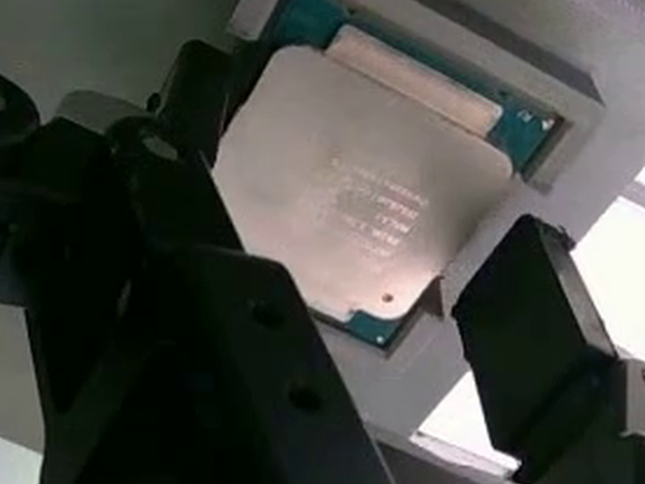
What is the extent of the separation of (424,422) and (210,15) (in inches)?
3.94

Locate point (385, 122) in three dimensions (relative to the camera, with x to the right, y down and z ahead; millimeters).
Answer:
(10, -18, 141)

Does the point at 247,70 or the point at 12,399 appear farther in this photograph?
the point at 12,399

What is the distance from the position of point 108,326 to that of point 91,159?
0.022 metres

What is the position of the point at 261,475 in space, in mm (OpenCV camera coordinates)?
(-5, 18, 70)

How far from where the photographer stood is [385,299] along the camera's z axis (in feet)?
0.525

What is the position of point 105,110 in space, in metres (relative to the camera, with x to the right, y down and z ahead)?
(-0.029, -0.018, 0.123)

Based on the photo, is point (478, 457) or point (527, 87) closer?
point (527, 87)

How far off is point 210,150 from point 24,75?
5.2 centimetres

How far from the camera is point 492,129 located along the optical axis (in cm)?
14.4

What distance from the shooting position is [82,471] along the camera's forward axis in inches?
3.81

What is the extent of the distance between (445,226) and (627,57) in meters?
0.040

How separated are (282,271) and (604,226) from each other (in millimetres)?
98

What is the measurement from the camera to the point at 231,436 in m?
0.074

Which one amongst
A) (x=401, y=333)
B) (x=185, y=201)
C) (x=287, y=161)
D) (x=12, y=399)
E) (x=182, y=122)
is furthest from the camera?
(x=12, y=399)

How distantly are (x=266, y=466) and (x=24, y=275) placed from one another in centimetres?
4.7

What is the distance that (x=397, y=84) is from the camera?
14.0 centimetres

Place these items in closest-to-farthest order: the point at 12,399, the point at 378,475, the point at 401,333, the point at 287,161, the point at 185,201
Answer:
1. the point at 378,475
2. the point at 185,201
3. the point at 287,161
4. the point at 401,333
5. the point at 12,399

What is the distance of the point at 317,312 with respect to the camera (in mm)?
165

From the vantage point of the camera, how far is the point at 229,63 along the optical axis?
140 millimetres

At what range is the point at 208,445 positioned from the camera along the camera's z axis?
0.077 m

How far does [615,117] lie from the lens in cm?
15.4

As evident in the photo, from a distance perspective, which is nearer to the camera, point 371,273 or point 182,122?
point 182,122
